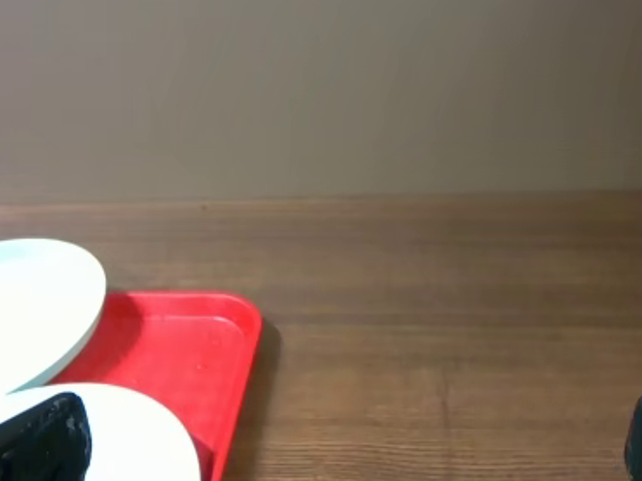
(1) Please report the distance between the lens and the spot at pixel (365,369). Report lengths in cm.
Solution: 37.9 centimetres
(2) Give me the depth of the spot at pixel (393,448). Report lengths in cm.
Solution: 32.0 centimetres
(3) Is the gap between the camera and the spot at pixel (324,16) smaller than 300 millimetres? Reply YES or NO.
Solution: NO
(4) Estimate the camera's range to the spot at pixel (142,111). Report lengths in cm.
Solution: 59.3 centimetres
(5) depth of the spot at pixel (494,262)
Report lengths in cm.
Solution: 48.6 centimetres
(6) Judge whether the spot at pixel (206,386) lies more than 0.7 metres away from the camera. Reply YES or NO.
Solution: NO
